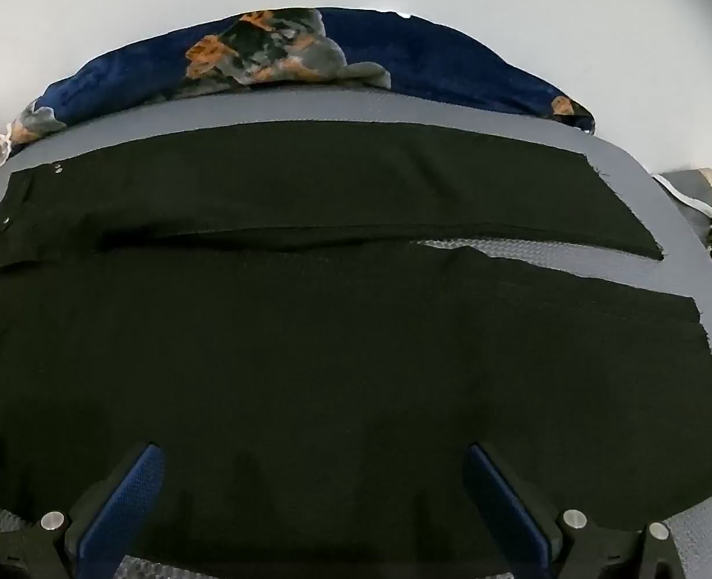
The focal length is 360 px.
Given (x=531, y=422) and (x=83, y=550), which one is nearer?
(x=83, y=550)

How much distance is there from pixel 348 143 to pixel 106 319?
0.868 feet

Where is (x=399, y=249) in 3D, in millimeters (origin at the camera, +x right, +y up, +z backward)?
(29, 27, -236)

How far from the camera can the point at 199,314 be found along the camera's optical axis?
0.193 m

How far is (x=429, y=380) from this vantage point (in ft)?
0.582

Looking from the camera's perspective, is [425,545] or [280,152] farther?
[280,152]

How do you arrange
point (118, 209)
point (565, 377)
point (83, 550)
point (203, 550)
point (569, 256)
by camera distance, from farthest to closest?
point (569, 256), point (118, 209), point (565, 377), point (203, 550), point (83, 550)

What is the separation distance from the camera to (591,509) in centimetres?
13.4

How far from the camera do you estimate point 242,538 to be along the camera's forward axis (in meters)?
0.120

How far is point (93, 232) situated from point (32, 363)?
0.360 feet

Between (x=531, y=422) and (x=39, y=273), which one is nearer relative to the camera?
(x=531, y=422)

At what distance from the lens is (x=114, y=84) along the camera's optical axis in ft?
1.251

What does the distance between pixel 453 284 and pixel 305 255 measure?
3.75 inches

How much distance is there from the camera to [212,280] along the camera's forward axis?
0.209m

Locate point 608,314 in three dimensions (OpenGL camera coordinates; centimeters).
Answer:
(19.3, -1.0, -22.0)

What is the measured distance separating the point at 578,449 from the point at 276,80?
526 millimetres

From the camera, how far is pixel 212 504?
0.129 meters

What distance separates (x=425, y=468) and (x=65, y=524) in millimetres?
145

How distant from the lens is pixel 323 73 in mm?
430

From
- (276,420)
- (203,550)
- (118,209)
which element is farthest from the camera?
(118,209)

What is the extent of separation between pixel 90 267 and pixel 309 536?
23.4cm

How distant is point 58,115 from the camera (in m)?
0.383

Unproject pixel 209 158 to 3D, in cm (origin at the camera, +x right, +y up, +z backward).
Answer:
(-13.3, 12.8, -30.2)
